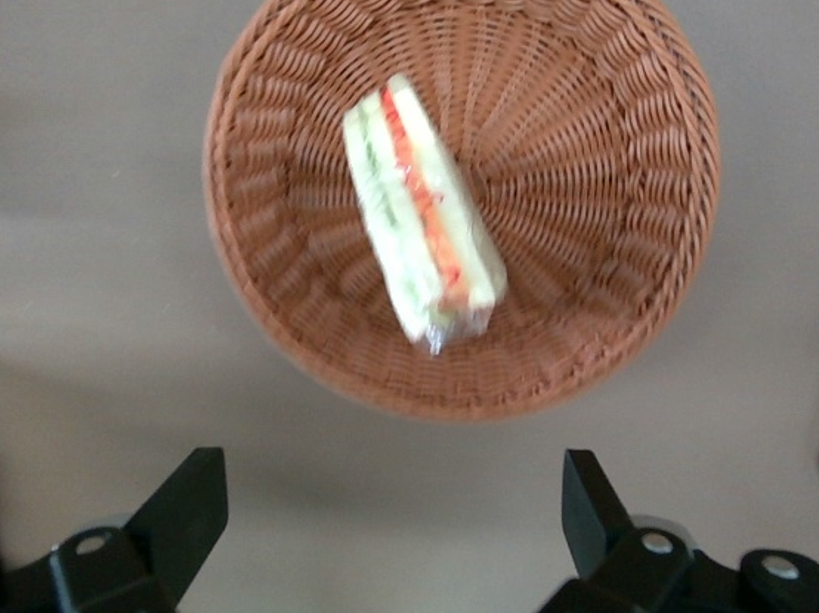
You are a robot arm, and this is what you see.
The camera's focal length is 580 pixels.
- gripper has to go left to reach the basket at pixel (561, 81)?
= no
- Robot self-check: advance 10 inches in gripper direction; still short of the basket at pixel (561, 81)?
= no
